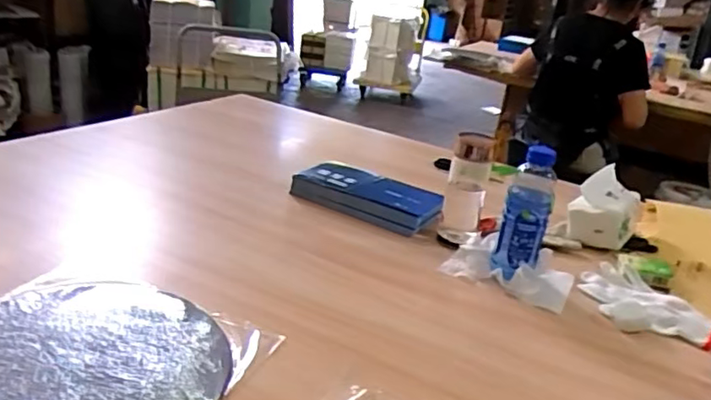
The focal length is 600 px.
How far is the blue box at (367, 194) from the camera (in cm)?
110.9
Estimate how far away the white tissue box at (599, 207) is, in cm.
108.9
